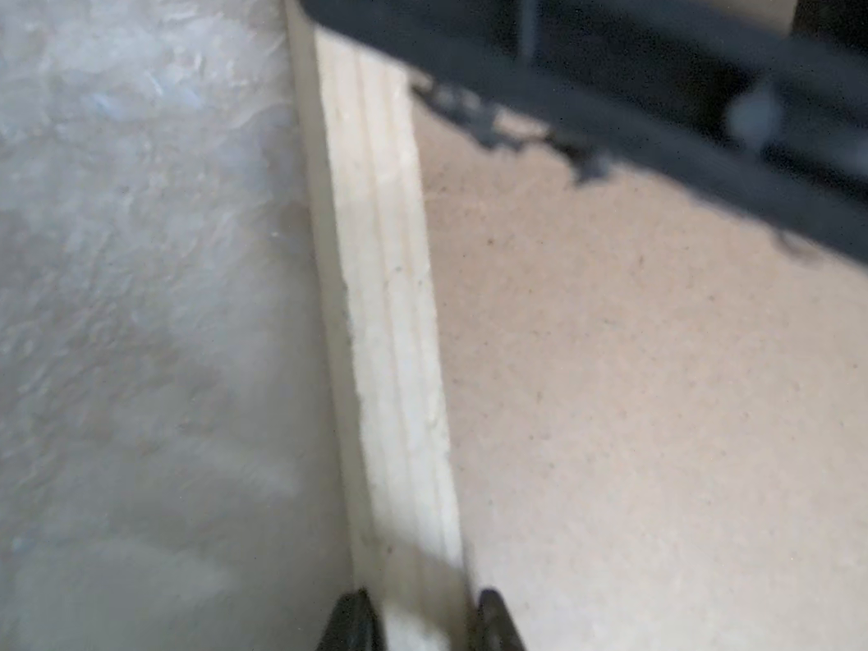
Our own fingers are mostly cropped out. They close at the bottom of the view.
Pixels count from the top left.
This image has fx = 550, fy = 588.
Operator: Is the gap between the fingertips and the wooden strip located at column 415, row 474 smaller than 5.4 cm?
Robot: yes
